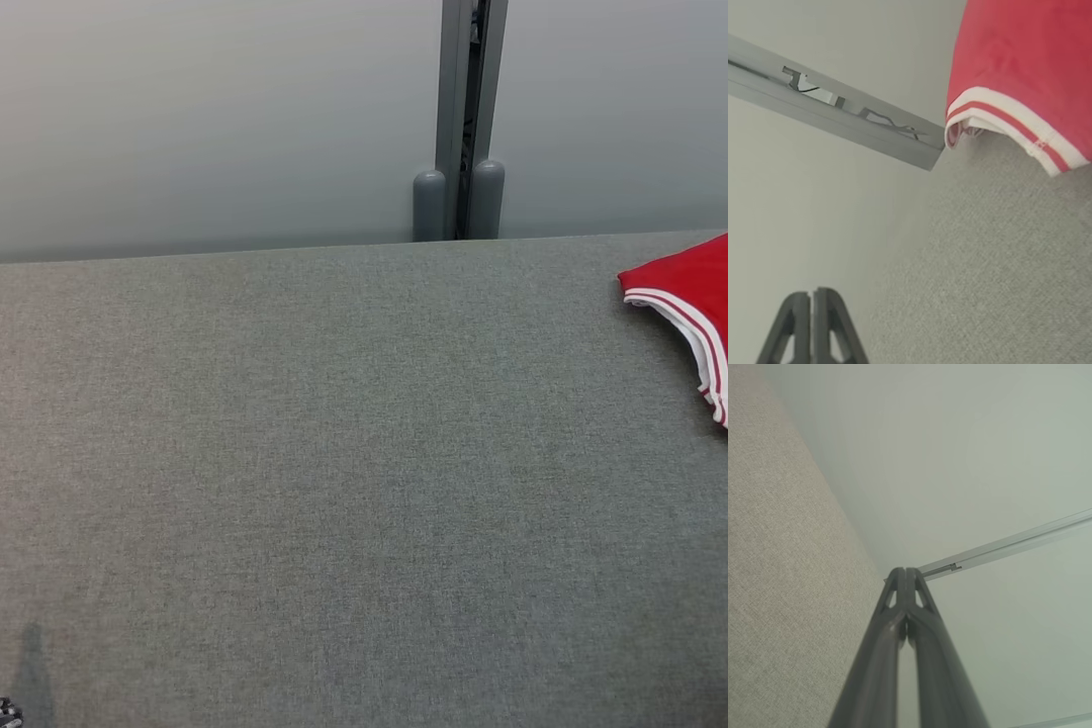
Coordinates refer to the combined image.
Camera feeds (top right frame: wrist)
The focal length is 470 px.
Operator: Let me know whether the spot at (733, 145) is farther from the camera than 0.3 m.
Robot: yes
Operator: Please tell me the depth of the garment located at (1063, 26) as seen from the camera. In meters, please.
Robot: 0.243 m
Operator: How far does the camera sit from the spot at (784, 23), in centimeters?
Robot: 63.7 cm
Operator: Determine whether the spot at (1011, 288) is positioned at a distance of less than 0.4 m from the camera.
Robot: yes
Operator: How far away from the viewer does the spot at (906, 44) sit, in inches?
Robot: 26.8 in
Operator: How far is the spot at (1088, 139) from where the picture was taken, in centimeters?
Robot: 22.3 cm
